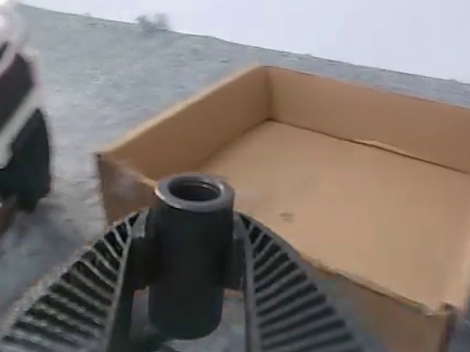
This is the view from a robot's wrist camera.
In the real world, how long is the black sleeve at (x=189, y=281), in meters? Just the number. 0.039
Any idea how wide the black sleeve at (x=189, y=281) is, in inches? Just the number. 0.7
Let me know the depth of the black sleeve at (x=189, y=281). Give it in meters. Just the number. 0.112
